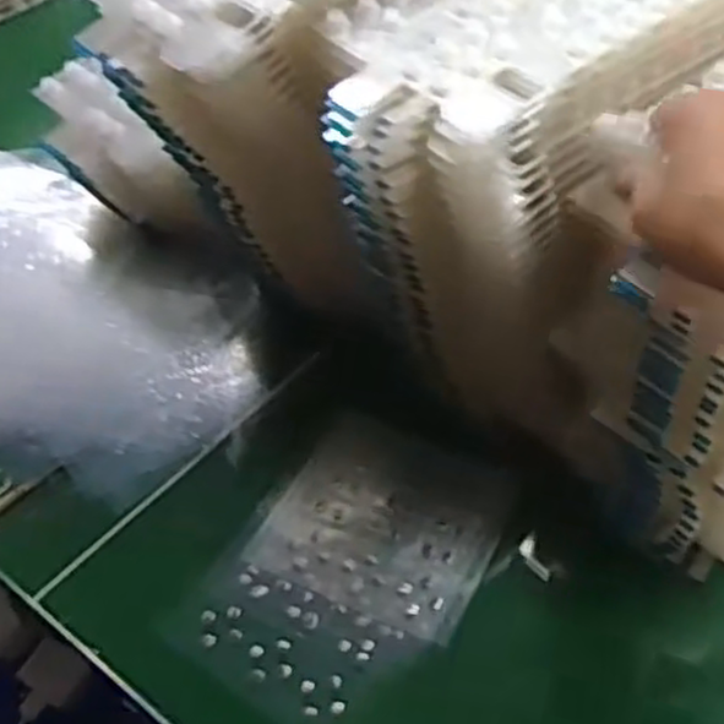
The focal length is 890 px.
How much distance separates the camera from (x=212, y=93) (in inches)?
17.98

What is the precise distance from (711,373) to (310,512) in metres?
0.228

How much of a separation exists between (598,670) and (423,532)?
0.615ft

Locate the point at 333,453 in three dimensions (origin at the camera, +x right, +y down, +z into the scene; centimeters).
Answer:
(-1.5, 5.3, 51.6)

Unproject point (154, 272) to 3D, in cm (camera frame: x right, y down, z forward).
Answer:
(-13.9, -6.0, 64.1)

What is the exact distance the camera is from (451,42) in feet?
1.366

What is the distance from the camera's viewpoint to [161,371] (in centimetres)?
56.9

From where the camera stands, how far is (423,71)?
1.340 ft

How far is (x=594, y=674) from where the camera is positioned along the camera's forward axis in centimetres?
56.8

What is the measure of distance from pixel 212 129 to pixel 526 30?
0.165m

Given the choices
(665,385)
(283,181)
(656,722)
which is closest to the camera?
(665,385)

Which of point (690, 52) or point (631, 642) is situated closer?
point (690, 52)

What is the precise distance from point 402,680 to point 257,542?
11.0 centimetres

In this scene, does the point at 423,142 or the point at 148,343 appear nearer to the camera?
the point at 423,142

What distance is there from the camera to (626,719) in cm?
55.8

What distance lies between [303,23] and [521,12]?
104 mm

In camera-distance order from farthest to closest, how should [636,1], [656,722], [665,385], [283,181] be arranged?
[656,722]
[283,181]
[636,1]
[665,385]

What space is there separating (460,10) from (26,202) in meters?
0.370

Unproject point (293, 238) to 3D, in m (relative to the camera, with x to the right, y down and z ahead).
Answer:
(-0.037, -0.069, 0.519)

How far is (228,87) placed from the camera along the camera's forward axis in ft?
1.494

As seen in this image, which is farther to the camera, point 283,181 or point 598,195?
point 283,181

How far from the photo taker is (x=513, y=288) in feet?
1.387

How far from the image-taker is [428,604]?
44.7cm
